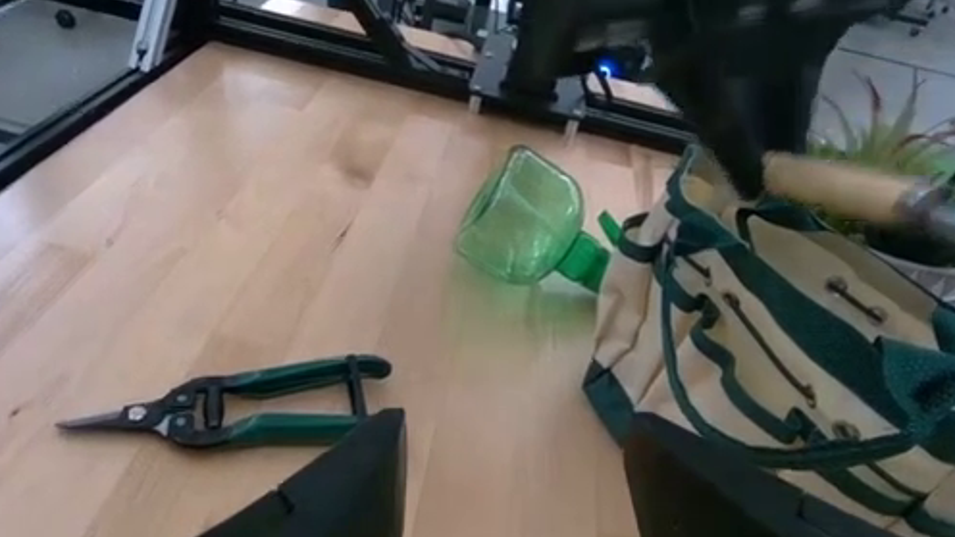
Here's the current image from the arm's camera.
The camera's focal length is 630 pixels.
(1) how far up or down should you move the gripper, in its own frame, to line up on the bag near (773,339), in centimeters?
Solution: The gripper should go 3.1 centimeters down.
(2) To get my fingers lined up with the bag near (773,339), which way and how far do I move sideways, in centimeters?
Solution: Roughly 10.9 centimeters to the right.
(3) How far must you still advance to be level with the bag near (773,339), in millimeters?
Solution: 132 millimeters ahead.
